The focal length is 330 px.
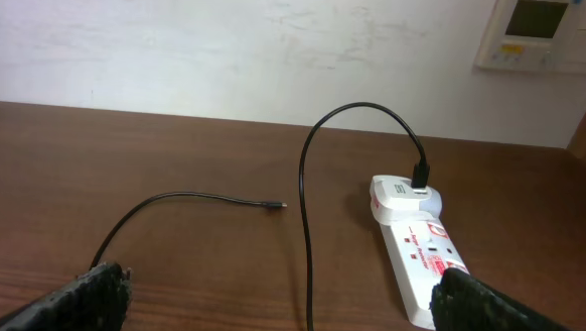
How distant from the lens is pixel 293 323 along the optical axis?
27.1 cm

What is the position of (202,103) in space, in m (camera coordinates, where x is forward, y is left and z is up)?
(0.602, 0.168, 0.115)

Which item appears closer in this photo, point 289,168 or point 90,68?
point 289,168

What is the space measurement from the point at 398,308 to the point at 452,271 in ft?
0.76

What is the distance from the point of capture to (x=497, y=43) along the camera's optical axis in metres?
0.54

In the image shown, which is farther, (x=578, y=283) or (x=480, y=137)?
(x=480, y=137)

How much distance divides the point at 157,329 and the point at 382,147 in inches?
17.48

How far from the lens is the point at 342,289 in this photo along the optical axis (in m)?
0.31

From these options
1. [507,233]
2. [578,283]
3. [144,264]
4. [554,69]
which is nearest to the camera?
[144,264]

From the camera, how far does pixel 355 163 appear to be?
516 mm

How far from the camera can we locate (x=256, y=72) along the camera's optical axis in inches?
22.53

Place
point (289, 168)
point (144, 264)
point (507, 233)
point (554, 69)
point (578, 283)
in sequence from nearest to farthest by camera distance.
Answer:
1. point (144, 264)
2. point (578, 283)
3. point (507, 233)
4. point (289, 168)
5. point (554, 69)

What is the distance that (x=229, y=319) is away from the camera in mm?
268

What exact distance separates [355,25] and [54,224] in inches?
19.69

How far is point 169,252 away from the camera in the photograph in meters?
0.32

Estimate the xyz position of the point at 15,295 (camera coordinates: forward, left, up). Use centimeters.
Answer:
(26.5, 23.2, -10.8)

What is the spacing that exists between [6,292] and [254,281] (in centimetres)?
20.8

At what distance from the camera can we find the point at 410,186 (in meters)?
0.36

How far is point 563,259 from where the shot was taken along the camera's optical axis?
371 millimetres

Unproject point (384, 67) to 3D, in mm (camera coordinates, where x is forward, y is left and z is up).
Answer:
(569, -158, 171)

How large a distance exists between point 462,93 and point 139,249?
1.885 feet

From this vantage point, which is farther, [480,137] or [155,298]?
[480,137]

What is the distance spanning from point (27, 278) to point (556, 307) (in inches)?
19.02
